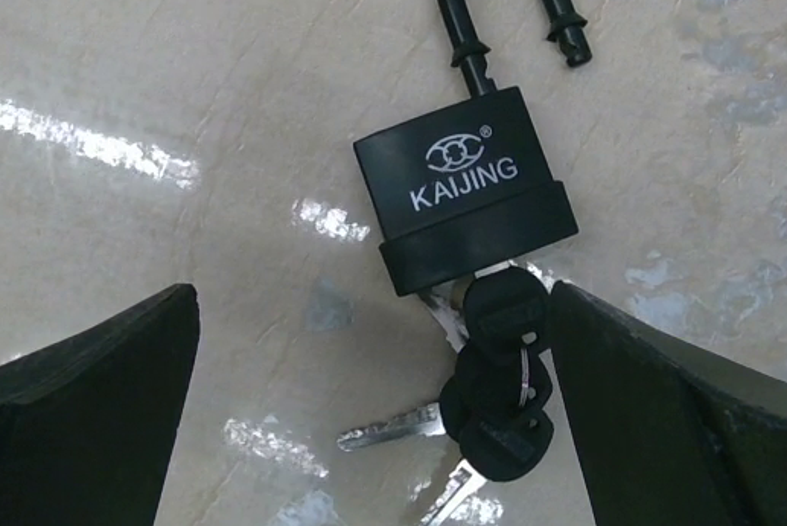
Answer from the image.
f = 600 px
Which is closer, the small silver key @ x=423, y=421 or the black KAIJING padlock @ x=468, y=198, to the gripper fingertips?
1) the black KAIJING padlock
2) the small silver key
1) the black KAIJING padlock
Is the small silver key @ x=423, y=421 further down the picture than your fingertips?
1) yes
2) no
1) yes
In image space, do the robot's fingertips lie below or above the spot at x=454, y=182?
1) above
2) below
2) below
